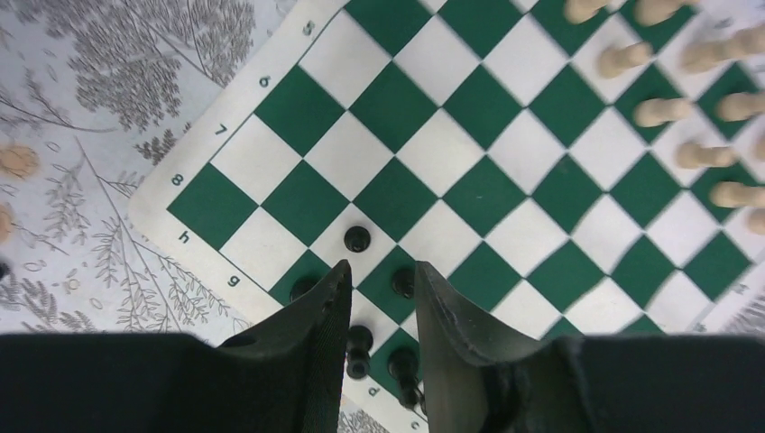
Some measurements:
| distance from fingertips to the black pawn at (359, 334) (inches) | 3.9 |
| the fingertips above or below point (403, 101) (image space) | below |
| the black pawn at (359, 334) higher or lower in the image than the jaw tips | lower |
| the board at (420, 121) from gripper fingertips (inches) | 4.3 |
